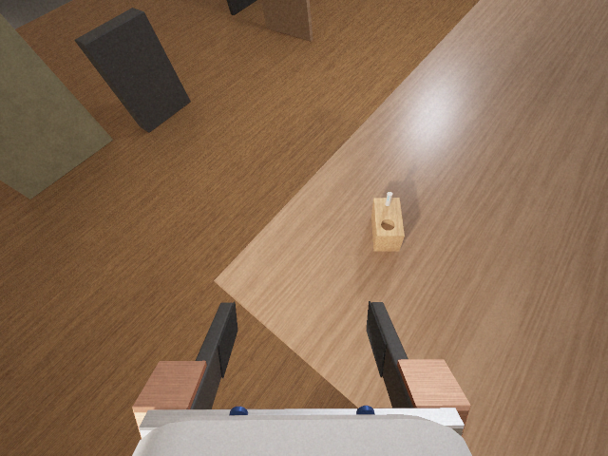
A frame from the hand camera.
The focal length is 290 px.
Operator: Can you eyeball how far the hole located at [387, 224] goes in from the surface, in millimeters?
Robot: 12 mm
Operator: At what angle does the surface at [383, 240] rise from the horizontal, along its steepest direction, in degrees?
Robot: 89°
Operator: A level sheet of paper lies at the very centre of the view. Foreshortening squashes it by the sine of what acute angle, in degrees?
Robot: 58°
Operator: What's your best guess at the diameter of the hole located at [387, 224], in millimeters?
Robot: 18 mm
